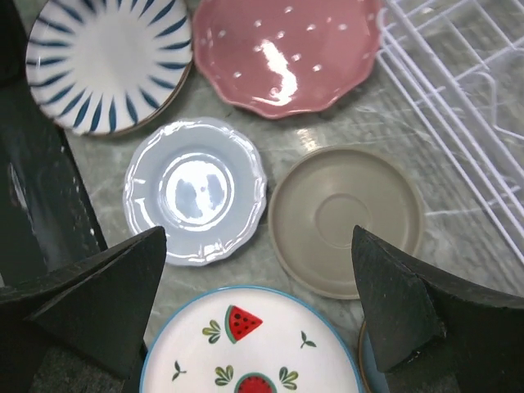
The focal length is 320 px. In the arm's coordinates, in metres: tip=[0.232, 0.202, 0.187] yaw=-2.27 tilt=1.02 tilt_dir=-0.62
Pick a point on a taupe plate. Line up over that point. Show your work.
Taupe plate: at (346, 216)
Going straight down, the gripper lands at: (286, 238)
Error right in the image ≈ 0.059 m
Error up in the image ≈ 0.020 m
Image right, in the arm's axes = (cos(yaw), sin(yaw)) = (cos(-2.27), sin(-2.27)) = (-0.644, -0.765)
Image up, in the arm's axes = (-sin(yaw), cos(yaw)) = (0.765, -0.644)
Move = error right × image right + error up × image up = 0.059 × (-0.644, -0.765) + 0.020 × (0.765, -0.644) = (-0.023, -0.058) m
Goal = tip + move = (0.232, 0.202) + (-0.023, -0.058) = (0.209, 0.144) m
Distance to move = √((-0.023)² + (-0.058)²) = 0.062 m
Lined up to begin with (within 0.02 m)? 0.062 ≥ 0.02, so no
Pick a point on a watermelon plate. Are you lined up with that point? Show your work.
Watermelon plate: at (254, 343)
Going straight down, the gripper lands at: (286, 238)
Error right in the image ≈ -0.031 m
Error up in the image ≈ -0.099 m
Image right, in the arm's axes = (cos(yaw), sin(yaw)) = (cos(-2.27), sin(-2.27)) = (-0.644, -0.765)
Image up, in the arm's axes = (-sin(yaw), cos(yaw)) = (0.765, -0.644)
Move = error right × image right + error up × image up = -0.031 × (-0.644, -0.765) + (-0.099) × (0.765, -0.644) = (-0.056, 0.087) m
Goal = tip + move = (0.232, 0.202) + (-0.056, 0.087) = (0.176, 0.289) m
Distance to move = √((-0.056)² + 0.087²) = 0.103 m
Lined up (within 0.02 m)? 0.103 ≥ 0.02, so no
